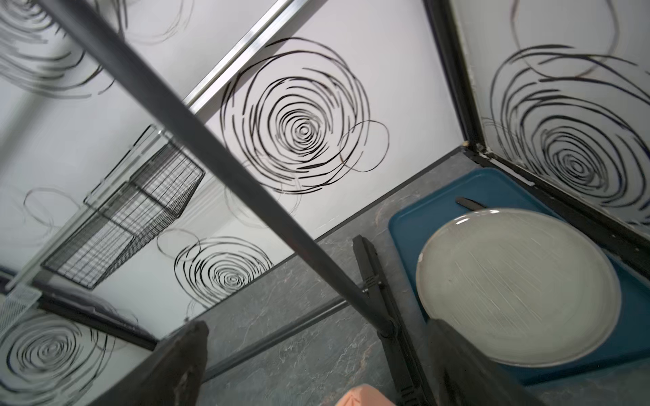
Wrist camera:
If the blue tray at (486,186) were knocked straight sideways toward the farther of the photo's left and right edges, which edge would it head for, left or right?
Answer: Left.
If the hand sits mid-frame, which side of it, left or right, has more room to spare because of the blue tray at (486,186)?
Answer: Left.
